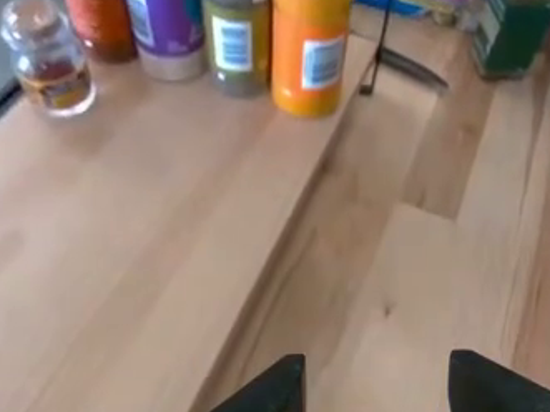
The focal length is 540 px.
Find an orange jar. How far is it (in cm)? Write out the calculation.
Location: (309, 14)
Opposite edges: (273, 46), (345, 48)
Apparent span = √((345 - 273)² + (48 - 46)²) = 72 px
Real span ≈ 4.2 cm
Distance from the camera = focal length · real span / apparent span = 540 · 4.2 / 72 = 31.5 cm
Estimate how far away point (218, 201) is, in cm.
31.6
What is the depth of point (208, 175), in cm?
32.6
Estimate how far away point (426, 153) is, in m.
0.415
